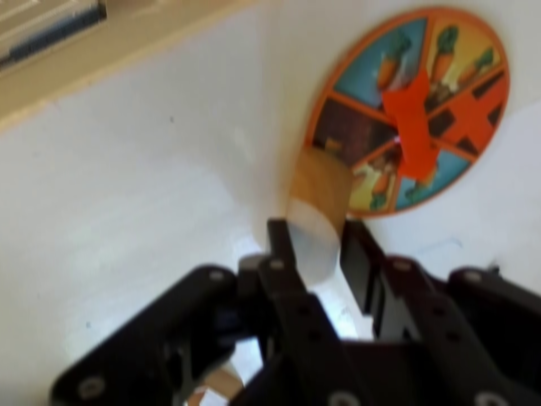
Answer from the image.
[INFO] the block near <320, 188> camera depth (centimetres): 16.8
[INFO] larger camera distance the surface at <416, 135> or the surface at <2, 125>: surface at <416, 135>
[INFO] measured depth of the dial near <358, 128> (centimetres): 17.9
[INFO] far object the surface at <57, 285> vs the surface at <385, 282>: surface at <57, 285>
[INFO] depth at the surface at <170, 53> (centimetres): 13.6
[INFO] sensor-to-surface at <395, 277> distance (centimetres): 12.5
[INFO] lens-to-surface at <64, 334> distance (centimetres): 18.8
